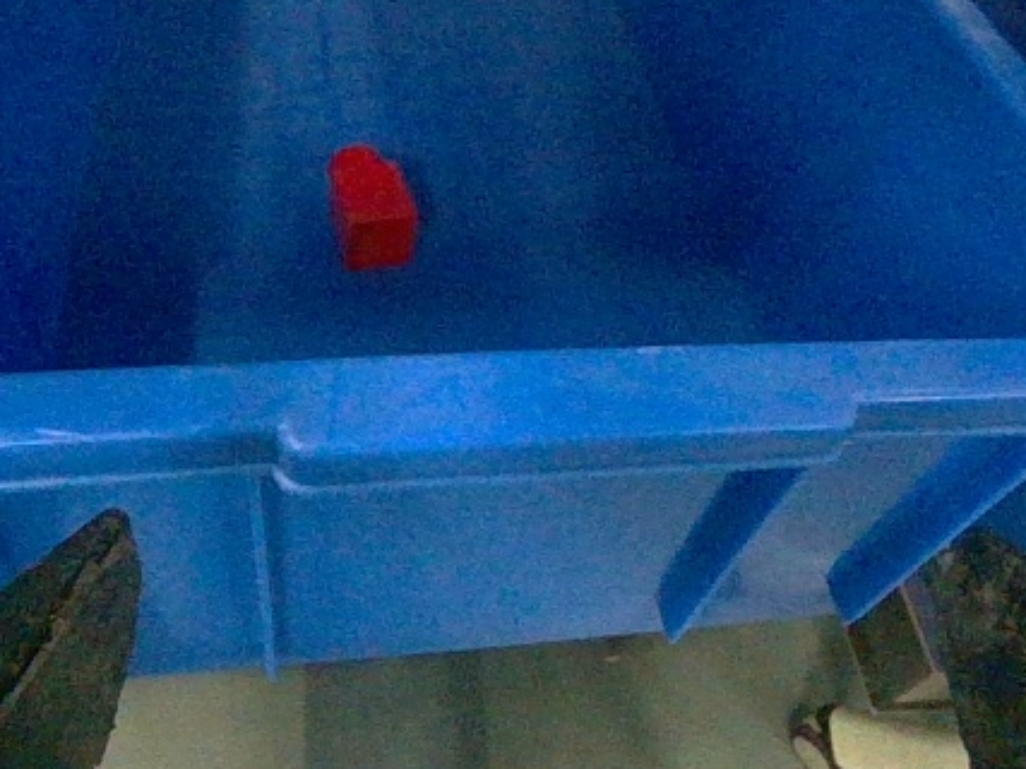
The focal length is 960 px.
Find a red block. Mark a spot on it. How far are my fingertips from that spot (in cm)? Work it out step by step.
Where the fingertips would meet: at (533, 552), depth ≈ 10.1 cm
Red block: at (371, 195), depth ≈ 43.3 cm
Ahead = object depth − fingertip depth = 43.3 − 10.1 = 33.2 cm
Right of the fingertips ≈ -4.3 cm
Down from the fingertips ≈ -8.5 cm
Distance = √(ahead² + right² + down²) = √(33.2² + (-4.3)² + (-8.5)²) = 34.5 cm
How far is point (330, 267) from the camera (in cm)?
45.1
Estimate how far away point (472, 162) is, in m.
0.510
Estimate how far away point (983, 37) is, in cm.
30.5
